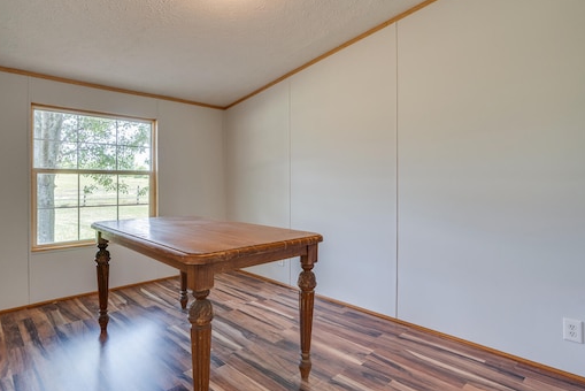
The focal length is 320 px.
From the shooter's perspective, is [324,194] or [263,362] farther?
[324,194]

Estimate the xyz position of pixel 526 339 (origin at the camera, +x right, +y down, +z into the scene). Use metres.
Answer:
(1.48, 0.91, 2.11)

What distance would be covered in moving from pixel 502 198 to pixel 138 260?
11.5 ft

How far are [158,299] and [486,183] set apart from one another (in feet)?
9.99

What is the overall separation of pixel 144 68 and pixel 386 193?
2.54 meters

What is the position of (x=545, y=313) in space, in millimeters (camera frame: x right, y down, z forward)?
(1548, 717, 2041)

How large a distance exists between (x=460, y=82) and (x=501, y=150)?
0.56 metres

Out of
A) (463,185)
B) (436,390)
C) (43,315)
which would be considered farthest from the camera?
(43,315)

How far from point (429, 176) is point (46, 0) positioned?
2.89 meters

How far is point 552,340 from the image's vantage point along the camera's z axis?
6.65ft

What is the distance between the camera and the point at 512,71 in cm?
209

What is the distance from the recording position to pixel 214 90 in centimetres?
373

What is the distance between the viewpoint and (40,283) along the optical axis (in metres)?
2.96

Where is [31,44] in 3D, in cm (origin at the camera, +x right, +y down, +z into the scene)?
(-205, -119, 240)

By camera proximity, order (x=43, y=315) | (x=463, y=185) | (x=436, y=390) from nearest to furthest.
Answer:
1. (x=436, y=390)
2. (x=463, y=185)
3. (x=43, y=315)

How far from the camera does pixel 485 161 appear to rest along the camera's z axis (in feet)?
7.27

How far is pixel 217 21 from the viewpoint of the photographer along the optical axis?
2.40 meters

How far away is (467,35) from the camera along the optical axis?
2.25 meters

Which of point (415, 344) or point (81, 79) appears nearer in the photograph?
point (415, 344)

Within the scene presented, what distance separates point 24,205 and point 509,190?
3.93 metres

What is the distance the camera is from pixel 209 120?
166 inches

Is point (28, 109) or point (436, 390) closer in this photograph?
point (436, 390)

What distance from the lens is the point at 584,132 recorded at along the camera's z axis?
1.87 m
